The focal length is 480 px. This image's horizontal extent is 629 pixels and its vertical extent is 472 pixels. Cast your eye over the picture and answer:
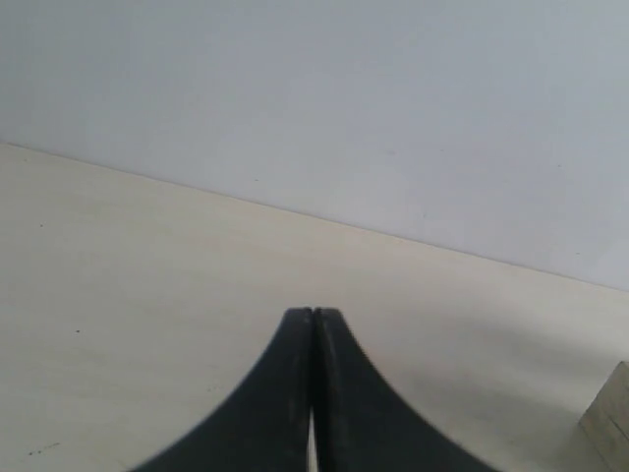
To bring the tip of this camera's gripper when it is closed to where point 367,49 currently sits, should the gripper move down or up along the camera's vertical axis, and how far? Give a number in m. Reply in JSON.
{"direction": "up", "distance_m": 0.237}

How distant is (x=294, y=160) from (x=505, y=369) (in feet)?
1.214

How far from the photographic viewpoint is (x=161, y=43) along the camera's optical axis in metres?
0.609

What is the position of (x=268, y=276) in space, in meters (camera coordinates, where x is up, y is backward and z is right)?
(-0.071, -0.546, -0.050)

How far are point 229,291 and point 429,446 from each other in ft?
1.490

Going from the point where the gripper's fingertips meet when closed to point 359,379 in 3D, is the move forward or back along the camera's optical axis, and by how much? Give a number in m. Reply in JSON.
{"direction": "back", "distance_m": 0.036}

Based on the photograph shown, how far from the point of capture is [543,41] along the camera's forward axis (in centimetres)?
59.7

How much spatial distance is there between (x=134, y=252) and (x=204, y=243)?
8.2 cm

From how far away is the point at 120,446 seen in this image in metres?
0.325

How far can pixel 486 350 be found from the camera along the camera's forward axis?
526mm

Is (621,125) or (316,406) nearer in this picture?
(316,406)

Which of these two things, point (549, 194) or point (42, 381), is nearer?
point (42, 381)

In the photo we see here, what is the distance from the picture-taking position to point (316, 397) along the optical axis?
3.85 inches

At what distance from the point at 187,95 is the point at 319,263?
28.1 cm

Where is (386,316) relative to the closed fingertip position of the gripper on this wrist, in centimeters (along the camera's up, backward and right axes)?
(-8.1, -41.7, 8.0)

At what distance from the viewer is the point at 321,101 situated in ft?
2.097

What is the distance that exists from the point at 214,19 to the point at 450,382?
48.8 centimetres

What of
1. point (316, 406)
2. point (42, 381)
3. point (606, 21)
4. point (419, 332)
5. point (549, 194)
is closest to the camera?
point (316, 406)

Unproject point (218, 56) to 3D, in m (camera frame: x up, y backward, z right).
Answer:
(0.200, -0.615, -0.119)

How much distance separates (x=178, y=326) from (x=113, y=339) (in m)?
0.055

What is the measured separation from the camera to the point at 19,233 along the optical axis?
50.2 centimetres

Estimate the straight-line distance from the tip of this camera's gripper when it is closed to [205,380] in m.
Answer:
0.305

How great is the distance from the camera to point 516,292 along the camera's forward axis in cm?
66.9

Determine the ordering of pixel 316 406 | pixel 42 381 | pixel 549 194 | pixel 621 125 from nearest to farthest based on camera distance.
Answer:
pixel 316 406, pixel 42 381, pixel 621 125, pixel 549 194

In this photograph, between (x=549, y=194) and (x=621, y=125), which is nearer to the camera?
(x=621, y=125)

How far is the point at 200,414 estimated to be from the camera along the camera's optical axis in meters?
0.363

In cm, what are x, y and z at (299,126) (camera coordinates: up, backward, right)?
(11.9, -65.6, -1.9)
